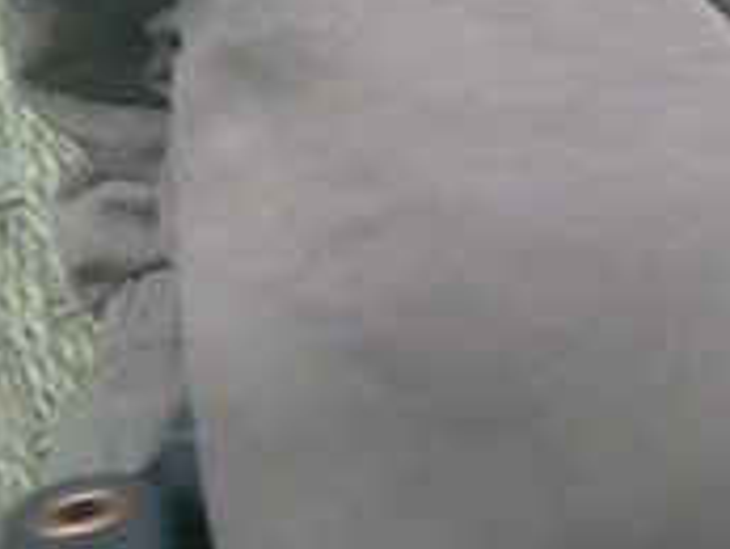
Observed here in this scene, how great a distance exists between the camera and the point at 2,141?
19.1cm

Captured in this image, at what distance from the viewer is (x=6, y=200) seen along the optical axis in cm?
18.7

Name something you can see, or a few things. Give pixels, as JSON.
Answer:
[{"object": "cloth", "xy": [571, 301]}]

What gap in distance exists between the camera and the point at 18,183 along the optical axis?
18.7 cm

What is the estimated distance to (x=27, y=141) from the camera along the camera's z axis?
18.9 cm

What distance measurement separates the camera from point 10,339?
17.7 cm
